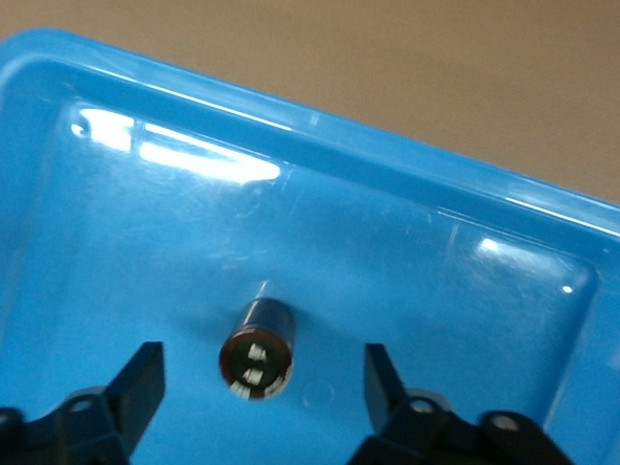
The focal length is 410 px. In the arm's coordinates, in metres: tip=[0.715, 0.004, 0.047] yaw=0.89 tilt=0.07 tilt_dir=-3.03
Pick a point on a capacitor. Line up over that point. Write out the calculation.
Capacitor: pixel (256, 349)
Going straight down, the gripper lands at: (263, 371)
Gap right in the picture ~ -0.002 m
Gap up in the picture ~ 0.010 m
Picture right, in the arm's axes = (cos(yaw), sin(yaw)) = (cos(0.89), sin(0.89)) = (0.629, 0.777)
Picture up, in the arm's axes = (-sin(yaw), cos(yaw)) = (-0.777, 0.629)
Move = gap right * picture right + gap up * picture up = -0.002 * (0.629, 0.777) + 0.010 * (-0.777, 0.629) = (-0.009, 0.005) m
New position = tip + move = (0.715, 0.004) + (-0.009, 0.005) = (0.706, 0.009) m
Distance to move = sqrt((-0.009)**2 + 0.005**2) = 0.010 m
Lined up already (within 0.02 m)? 0.010 < 0.02, so yes
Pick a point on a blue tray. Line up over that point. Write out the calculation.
Blue tray: pixel (266, 119)
Going straight down, the gripper lands at: (263, 371)
Gap right in the picture ~ 0.002 m
Gap up in the picture ~ 0.103 m
Picture right, in the arm's axes = (cos(yaw), sin(yaw)) = (cos(0.89), sin(0.89)) = (0.629, 0.777)
Picture up, in the arm's axes = (-sin(yaw), cos(yaw)) = (-0.777, 0.629)
Move = gap right * picture right + gap up * picture up = 0.002 * (0.629, 0.777) + 0.103 * (-0.777, 0.629) = (-0.079, 0.066) m
New position = tip + move = (0.715, 0.004) + (-0.079, 0.066) = (0.636, 0.070) m
Distance to move = sqrt((-0.079)**2 + 0.066**2) = 0.103 m
Lined up already (within 0.02 m)? 0.103 >= 0.02, so no
